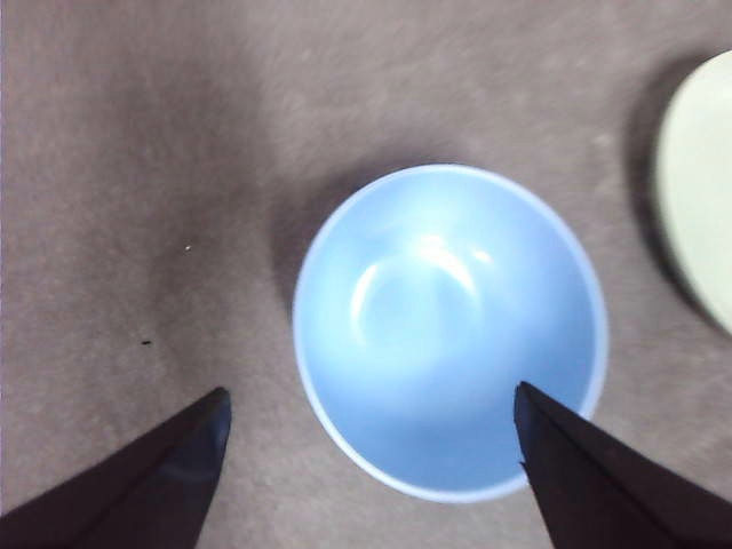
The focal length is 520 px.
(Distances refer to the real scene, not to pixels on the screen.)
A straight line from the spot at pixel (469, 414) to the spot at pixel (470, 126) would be 16 centimetres long.
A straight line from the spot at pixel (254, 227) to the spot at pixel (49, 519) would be 19 centimetres long.
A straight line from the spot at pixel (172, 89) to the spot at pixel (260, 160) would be 5 centimetres long.
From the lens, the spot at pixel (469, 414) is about 25 centimetres away.
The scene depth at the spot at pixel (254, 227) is 26 centimetres.
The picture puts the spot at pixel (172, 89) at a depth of 26 centimetres.
